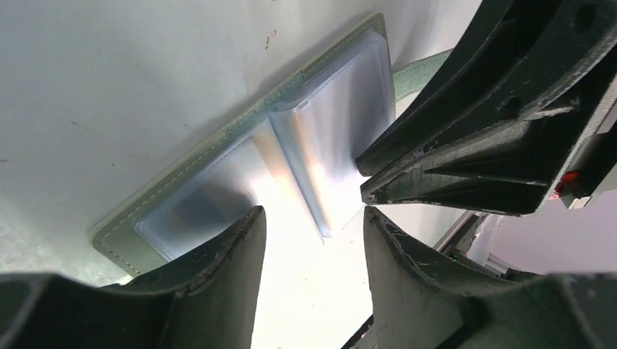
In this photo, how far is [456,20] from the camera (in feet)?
0.760

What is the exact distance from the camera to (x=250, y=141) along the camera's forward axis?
0.466 ft

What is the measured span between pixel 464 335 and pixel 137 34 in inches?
4.33

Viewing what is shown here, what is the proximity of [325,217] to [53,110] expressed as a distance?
0.421 ft

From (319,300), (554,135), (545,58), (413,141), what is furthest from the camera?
(319,300)

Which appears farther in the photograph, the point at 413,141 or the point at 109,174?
the point at 413,141

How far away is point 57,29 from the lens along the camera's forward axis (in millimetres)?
86

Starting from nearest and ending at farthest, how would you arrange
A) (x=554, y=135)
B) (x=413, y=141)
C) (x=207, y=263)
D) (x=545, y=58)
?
(x=207, y=263)
(x=545, y=58)
(x=554, y=135)
(x=413, y=141)

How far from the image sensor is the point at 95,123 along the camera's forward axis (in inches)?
3.94

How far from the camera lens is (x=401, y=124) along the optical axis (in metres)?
0.164

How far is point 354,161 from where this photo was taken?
0.182 meters

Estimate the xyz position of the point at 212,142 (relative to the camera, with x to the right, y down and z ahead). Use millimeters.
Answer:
(-37, -12, 131)

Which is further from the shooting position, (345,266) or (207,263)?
(345,266)

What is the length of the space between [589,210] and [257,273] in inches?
26.57

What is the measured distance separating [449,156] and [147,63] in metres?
0.120

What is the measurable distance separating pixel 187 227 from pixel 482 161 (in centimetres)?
12.9

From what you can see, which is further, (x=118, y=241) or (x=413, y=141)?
(x=413, y=141)

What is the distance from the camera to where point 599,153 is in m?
0.133

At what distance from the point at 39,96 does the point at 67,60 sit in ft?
0.039

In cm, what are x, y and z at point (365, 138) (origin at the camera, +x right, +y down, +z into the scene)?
(3.1, -1.9, 18.2)

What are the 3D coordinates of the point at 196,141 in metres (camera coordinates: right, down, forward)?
(-0.041, -0.012, 0.126)

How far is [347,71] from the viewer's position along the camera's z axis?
154mm

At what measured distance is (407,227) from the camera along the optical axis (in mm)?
319
